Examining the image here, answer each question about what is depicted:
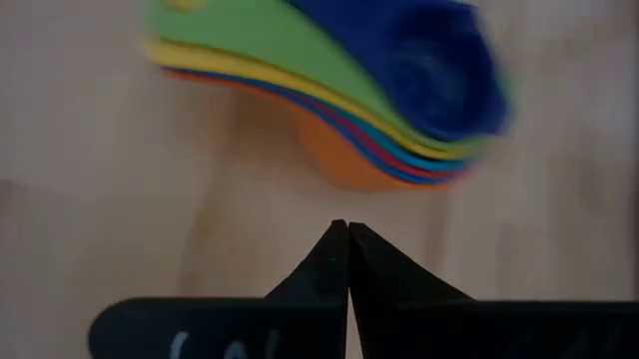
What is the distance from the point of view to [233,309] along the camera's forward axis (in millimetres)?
35

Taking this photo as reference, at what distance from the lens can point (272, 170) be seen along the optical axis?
0.17m

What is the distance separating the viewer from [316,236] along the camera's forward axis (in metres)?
0.17

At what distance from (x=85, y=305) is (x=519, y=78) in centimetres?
30.4

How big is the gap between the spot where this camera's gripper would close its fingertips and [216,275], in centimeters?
7.5

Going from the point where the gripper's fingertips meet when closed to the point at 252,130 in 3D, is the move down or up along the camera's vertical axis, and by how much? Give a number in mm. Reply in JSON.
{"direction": "up", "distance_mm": 46}

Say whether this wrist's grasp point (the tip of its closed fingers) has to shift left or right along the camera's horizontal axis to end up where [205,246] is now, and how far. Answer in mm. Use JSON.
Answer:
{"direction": "left", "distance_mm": 64}

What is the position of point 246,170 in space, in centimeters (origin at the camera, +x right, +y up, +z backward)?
(-3.8, 0.6, -16.1)

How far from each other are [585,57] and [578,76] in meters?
0.02

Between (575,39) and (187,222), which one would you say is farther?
(575,39)

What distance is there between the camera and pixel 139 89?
0.15m

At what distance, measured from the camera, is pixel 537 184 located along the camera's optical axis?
0.24 m

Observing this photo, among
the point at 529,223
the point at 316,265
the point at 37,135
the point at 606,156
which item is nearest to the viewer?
the point at 316,265

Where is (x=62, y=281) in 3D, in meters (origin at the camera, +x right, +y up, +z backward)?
(-0.104, -0.040, -0.128)

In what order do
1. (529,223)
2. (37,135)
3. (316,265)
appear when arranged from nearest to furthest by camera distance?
1. (316,265)
2. (37,135)
3. (529,223)

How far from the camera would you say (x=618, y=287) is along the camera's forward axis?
25.7cm

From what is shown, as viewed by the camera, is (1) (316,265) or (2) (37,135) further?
(2) (37,135)

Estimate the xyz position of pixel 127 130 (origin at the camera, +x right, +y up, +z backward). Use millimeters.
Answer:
(-87, 24, -144)

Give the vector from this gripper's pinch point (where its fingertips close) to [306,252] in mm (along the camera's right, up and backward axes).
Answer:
(-18, -17, -57)

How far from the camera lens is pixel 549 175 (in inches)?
9.63

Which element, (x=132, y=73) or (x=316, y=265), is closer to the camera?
(x=316, y=265)

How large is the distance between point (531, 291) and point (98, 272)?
10.11 inches

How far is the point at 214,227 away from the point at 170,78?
7.5 centimetres

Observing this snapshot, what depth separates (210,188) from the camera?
0.503 feet

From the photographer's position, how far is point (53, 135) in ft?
0.44

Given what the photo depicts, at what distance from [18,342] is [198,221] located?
7.6 centimetres

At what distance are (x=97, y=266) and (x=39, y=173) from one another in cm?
4.5
